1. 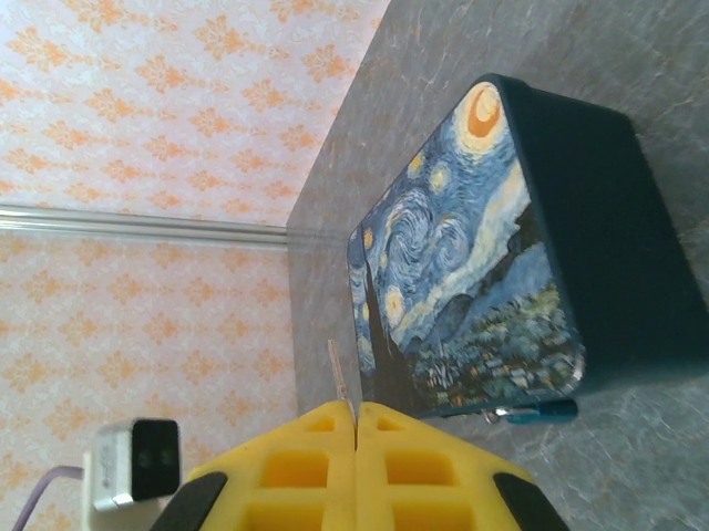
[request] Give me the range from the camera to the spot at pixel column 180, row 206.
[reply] ~30.8 inches
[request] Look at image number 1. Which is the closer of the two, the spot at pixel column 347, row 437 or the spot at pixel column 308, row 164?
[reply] The spot at pixel column 347, row 437
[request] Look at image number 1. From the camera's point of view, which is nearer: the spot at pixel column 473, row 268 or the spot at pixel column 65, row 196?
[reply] The spot at pixel column 473, row 268
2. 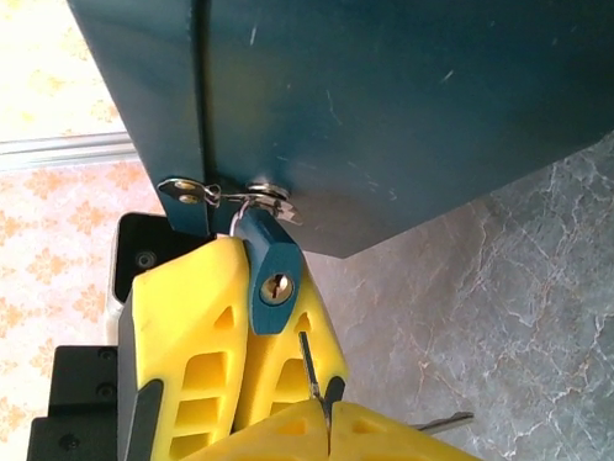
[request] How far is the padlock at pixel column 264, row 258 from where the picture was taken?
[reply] ~4.4 inches
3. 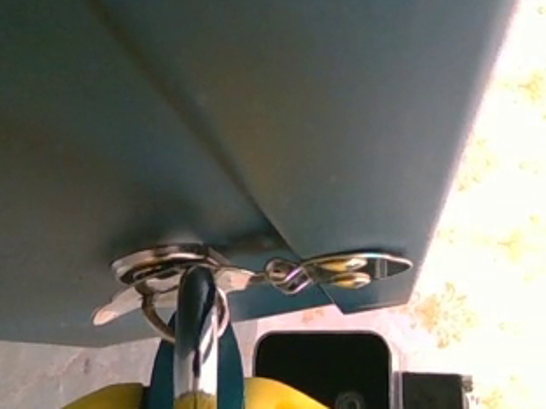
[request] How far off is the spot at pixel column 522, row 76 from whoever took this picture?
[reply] ~25.4 inches
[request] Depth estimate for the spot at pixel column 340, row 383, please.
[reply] ~8.1 inches
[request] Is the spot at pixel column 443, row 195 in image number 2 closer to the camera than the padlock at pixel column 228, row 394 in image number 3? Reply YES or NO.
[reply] NO
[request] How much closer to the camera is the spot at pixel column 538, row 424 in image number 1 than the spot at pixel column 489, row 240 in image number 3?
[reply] 16.1 inches
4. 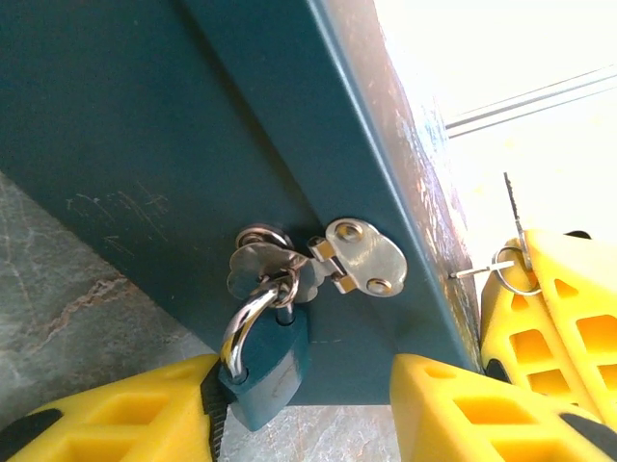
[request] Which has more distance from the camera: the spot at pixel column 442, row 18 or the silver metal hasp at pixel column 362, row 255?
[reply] The spot at pixel column 442, row 18
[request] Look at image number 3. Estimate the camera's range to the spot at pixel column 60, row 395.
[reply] ~9.7 inches
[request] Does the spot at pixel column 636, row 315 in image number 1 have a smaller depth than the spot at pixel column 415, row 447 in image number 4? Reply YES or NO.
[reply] NO
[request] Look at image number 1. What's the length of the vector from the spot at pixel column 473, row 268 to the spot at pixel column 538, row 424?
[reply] ~4.6 inches
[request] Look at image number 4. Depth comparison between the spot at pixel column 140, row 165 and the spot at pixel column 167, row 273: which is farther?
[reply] The spot at pixel column 167, row 273
